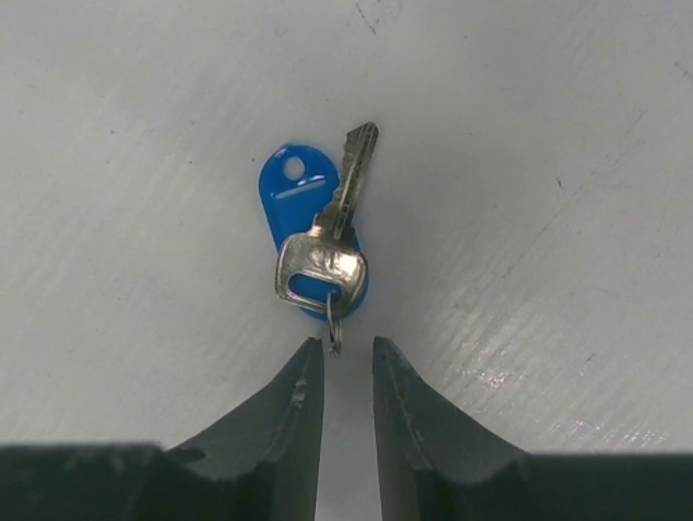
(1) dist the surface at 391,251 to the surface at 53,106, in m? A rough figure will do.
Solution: Straight-line distance, the surface at 391,251 to the surface at 53,106: 0.10 m.
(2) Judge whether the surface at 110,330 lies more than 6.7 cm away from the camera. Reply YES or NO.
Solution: YES
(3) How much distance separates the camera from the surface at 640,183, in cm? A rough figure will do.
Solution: From the lens, the surface at 640,183 is about 15 cm away.
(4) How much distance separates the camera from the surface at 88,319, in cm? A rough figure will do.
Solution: In camera coordinates, the surface at 88,319 has a depth of 16 cm.
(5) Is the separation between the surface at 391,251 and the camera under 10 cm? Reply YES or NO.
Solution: NO
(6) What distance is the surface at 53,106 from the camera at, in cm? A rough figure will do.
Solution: The range from the camera to the surface at 53,106 is 15 cm.
